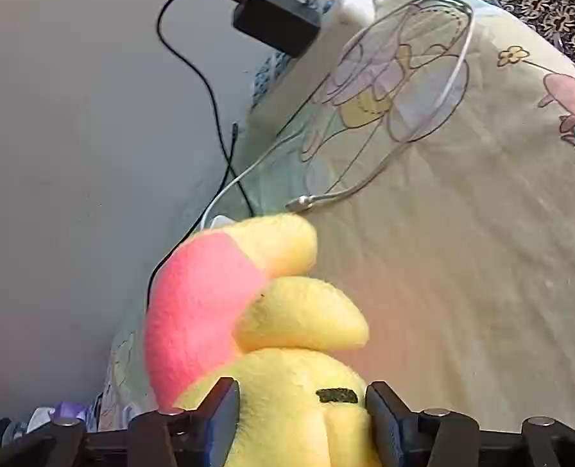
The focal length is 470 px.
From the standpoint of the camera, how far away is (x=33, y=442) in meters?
0.072

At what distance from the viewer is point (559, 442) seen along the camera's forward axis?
7.2cm

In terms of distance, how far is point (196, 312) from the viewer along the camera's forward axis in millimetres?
173

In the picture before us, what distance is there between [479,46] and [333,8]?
169 millimetres

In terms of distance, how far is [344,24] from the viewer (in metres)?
0.364

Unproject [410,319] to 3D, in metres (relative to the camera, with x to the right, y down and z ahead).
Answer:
(0.055, 0.038, 0.206)

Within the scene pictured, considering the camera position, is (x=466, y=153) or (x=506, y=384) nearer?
(x=506, y=384)

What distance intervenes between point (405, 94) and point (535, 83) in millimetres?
104

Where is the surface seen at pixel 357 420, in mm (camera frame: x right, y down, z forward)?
(17, 47, 112)

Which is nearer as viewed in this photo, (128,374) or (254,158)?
(254,158)

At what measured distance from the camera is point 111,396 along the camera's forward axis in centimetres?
66.6

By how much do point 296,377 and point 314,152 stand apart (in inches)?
10.48

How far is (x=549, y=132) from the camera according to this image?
17.2 centimetres

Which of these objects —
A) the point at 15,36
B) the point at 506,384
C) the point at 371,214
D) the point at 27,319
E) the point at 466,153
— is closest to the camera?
the point at 506,384

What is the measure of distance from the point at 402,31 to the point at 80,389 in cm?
97.4

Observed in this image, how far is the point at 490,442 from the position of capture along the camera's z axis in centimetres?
8.0

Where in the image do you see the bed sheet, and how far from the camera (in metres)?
(531, 306), 0.152 metres

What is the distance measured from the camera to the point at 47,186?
63.8 centimetres
